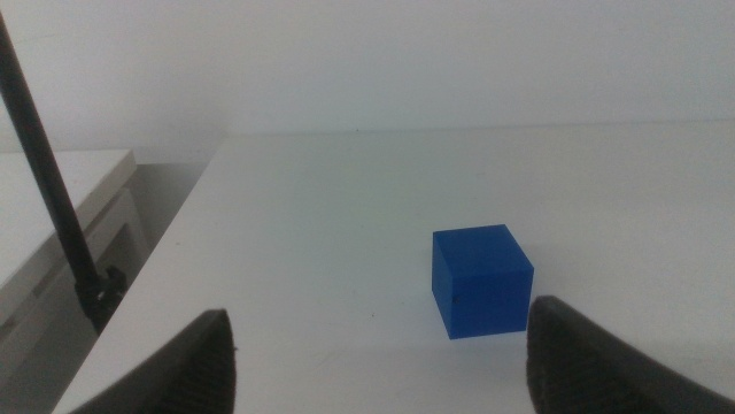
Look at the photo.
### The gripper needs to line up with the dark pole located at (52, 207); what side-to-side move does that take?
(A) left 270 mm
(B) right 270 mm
A

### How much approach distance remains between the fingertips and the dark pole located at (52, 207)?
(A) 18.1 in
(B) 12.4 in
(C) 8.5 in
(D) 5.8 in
B

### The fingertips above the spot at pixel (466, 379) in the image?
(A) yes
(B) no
A

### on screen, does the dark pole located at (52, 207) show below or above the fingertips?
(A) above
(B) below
A

